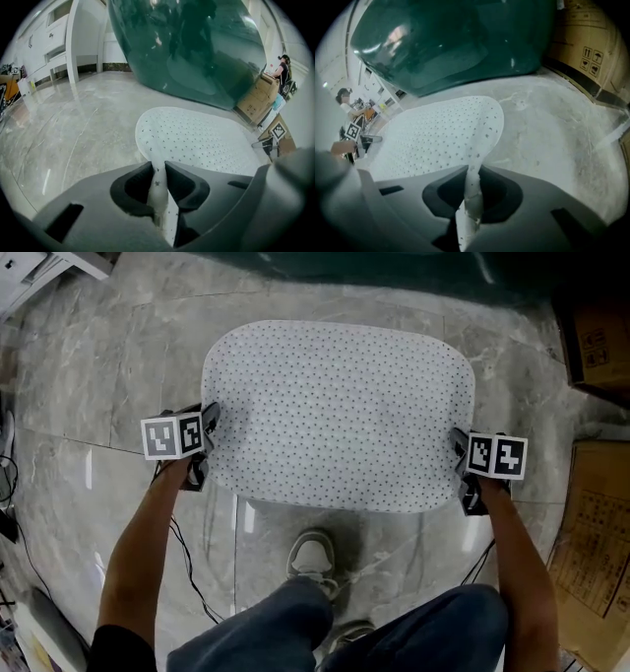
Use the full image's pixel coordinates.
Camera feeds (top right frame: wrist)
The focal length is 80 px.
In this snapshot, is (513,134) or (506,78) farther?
(506,78)

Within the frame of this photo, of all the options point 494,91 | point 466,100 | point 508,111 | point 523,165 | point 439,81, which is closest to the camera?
point 523,165

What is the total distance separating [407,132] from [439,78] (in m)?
0.256

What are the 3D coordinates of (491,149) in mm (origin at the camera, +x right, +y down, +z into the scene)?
(32, 41, 127)

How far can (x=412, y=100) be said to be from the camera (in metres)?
0.440

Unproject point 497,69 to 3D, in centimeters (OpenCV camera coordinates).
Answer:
(9.6, -21.9, 25.6)

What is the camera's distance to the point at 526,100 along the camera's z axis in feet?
0.576

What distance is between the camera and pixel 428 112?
0.743 ft

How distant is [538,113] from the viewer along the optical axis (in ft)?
0.469

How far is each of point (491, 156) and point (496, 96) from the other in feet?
0.561

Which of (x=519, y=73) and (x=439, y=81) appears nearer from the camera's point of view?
(x=519, y=73)

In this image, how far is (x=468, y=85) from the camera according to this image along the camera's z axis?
313mm

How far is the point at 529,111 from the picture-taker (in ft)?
0.501

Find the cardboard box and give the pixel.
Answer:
[586,45]

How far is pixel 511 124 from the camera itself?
14.6cm

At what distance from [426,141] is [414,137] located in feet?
0.182

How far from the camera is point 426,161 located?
0.458ft

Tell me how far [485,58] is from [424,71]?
25.8 centimetres
